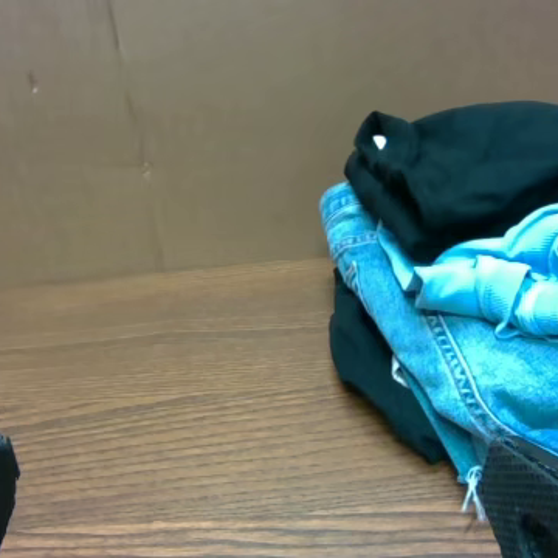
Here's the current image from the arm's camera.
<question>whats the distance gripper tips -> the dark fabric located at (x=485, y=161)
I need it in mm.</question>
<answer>353 millimetres</answer>
